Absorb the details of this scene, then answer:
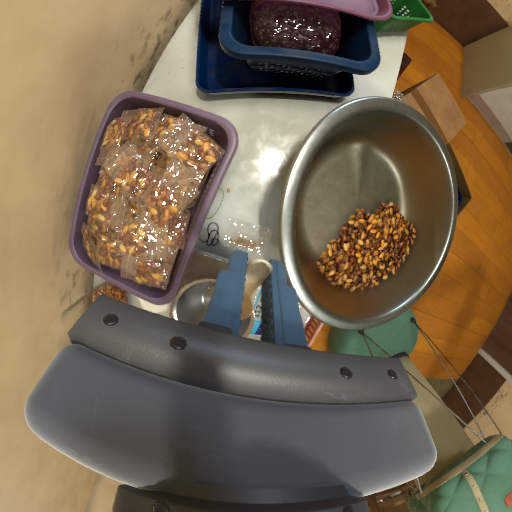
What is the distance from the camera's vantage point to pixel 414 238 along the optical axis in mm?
458

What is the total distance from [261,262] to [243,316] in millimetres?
153

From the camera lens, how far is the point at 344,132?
0.348 meters

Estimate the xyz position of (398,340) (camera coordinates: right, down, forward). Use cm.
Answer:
(74.4, 44.1, 97.3)

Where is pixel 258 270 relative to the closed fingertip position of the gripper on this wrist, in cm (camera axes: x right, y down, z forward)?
(0.2, 0.1, -1.6)

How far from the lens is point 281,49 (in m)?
0.236

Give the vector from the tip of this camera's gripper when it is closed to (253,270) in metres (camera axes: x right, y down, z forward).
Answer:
(-0.001, 0.001, -0.014)

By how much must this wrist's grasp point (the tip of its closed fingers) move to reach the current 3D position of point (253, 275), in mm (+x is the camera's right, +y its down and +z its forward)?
(-1, 5, -6)

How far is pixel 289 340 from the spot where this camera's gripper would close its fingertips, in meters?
0.073

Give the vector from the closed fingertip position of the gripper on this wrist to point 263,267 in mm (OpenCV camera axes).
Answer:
(5, -1, -22)

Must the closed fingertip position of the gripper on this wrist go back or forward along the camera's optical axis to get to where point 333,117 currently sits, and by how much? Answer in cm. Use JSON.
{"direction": "forward", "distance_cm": 10.4}

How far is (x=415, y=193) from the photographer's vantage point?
431 mm

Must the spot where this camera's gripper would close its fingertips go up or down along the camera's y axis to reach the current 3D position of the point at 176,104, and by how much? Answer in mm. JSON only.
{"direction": "up", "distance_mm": 241}

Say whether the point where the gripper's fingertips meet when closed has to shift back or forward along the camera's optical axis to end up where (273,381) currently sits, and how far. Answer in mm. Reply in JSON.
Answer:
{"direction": "back", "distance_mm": 100}

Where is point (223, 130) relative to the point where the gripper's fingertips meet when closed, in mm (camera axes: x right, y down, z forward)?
(-48, -197, 153)

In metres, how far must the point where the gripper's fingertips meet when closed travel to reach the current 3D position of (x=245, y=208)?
0.312

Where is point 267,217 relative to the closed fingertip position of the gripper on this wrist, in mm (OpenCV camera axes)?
(24, -85, 300)

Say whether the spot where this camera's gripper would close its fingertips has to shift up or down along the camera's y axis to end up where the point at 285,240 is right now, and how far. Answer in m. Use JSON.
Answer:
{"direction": "up", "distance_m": 0.029}
